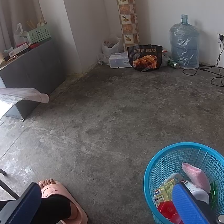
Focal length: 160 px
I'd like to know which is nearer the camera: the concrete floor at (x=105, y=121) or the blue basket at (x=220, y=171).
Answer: blue basket
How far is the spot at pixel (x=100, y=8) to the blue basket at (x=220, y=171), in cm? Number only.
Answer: 169.0
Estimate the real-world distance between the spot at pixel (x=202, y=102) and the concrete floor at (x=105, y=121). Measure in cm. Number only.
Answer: 60.8
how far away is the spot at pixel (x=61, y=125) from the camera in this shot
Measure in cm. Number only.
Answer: 90.0
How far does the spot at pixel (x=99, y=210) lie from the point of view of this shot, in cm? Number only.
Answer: 49.0
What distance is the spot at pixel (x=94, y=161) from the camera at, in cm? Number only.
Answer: 66.6
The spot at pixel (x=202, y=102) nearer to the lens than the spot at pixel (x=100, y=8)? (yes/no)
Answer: Yes
